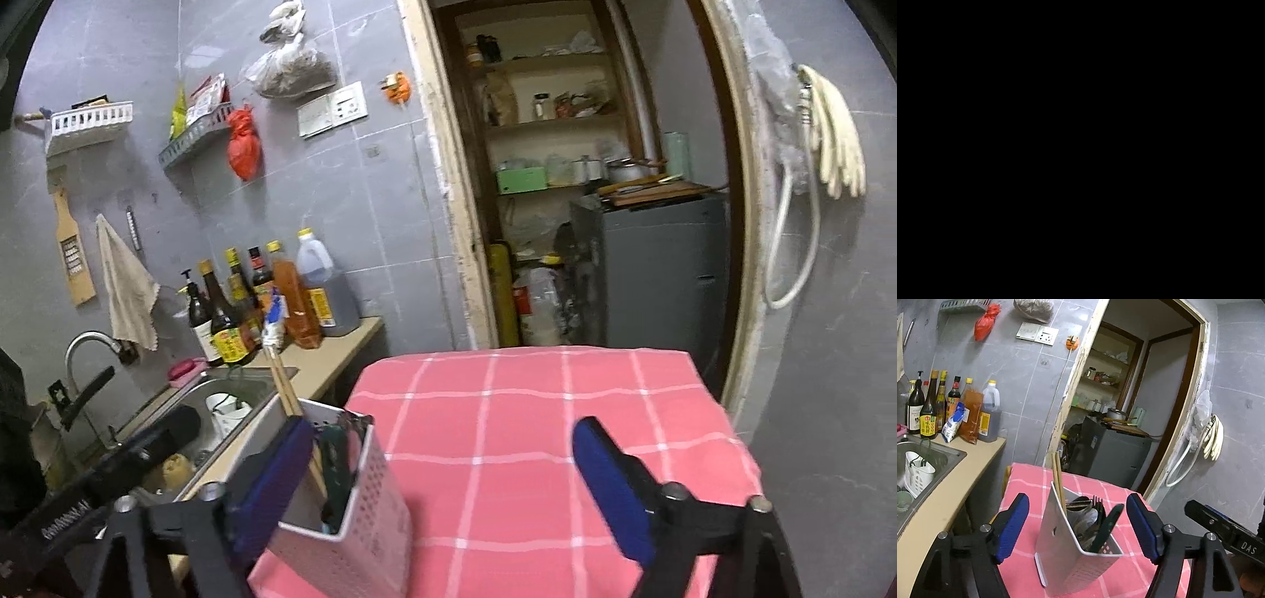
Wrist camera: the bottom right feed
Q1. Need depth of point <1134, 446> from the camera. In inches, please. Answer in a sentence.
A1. Measured from the camera, point <1134, 446> is 49.5 in away.

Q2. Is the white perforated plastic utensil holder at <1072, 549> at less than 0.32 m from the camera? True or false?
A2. true

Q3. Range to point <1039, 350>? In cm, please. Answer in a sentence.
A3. In camera coordinates, point <1039, 350> has a depth of 57.6 cm.

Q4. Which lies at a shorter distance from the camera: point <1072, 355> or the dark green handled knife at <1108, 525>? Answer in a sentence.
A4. Of the two, point <1072, 355> and the dark green handled knife at <1108, 525>, the one nearest the camera is the dark green handled knife at <1108, 525>.

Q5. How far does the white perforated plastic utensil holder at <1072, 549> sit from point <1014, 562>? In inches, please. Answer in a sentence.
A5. The 3D distance between point <1014, 562> and the white perforated plastic utensil holder at <1072, 549> comes to 6.2 in.

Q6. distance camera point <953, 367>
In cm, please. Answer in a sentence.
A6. From where the picture was taken, point <953, 367> is about 50.6 cm away.

